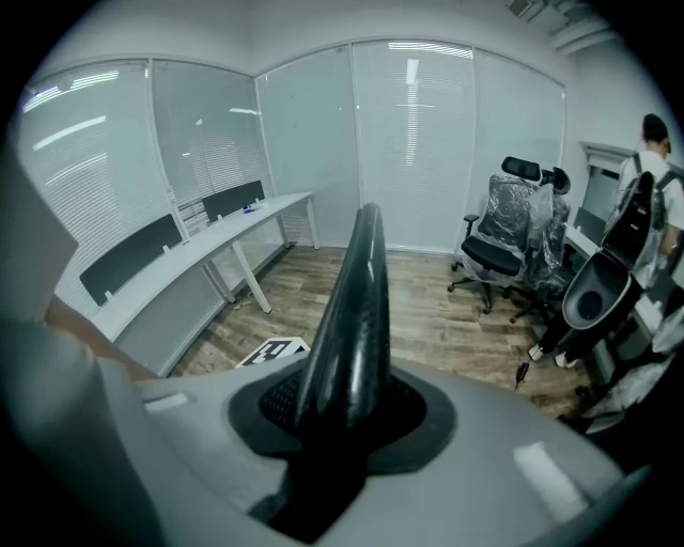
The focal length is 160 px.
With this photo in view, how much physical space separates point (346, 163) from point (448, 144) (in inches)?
40.72

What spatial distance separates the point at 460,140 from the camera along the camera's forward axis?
3.457 ft

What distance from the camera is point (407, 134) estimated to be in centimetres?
118.2

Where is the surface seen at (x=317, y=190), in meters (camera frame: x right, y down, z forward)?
(-0.317, -0.966, 1.760)

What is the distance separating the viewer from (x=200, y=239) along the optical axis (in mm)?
879

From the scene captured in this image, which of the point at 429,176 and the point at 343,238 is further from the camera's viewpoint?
the point at 343,238

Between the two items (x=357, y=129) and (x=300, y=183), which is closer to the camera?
(x=357, y=129)

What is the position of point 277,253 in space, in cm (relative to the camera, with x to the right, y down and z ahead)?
(-95.0, -26.5, 215.5)

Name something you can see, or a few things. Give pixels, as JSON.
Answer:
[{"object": "glossy black frame tube", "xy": [355, 290]}]

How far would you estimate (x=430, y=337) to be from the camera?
99.6 centimetres

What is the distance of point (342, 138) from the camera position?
1.360 m

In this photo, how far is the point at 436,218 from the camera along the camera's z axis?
1576 millimetres

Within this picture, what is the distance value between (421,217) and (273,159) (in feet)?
6.221

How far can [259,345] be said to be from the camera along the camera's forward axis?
105.3cm

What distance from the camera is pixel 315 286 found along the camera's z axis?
5.037 ft

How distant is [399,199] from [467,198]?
734 mm

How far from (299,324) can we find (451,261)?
1739 millimetres

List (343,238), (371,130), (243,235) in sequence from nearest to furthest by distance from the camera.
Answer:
(243,235)
(371,130)
(343,238)
